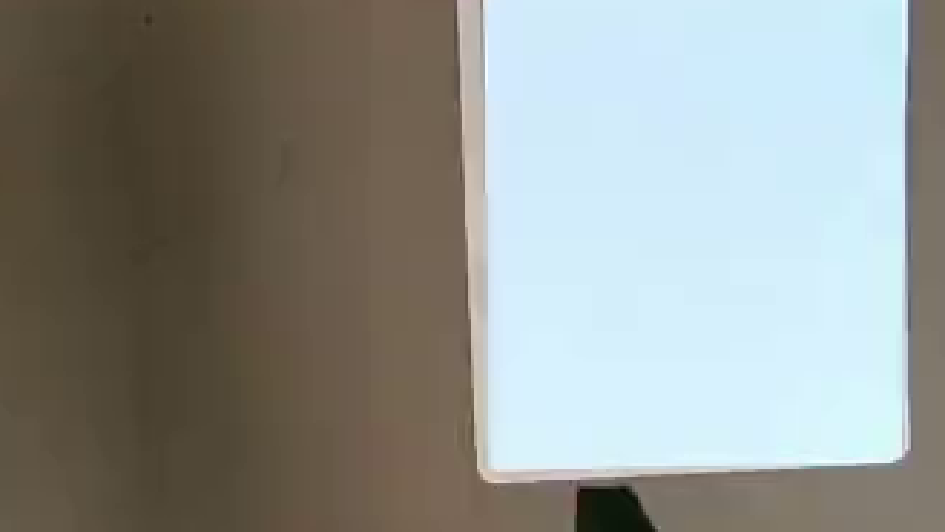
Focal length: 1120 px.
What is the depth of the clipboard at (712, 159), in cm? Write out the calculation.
Actual size ~ 22.4 cm
Endpoints: (466, 170), (905, 152)
Apparent size = sqrt((905 - 466)**2 + (170 - 152)**2) = 439 px
Distance = focal length * actual size / apparent size = 1120 * 22.4 / 439 = 57.1 cm
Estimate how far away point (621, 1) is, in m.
0.558
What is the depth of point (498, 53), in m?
0.559
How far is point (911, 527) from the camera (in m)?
0.574
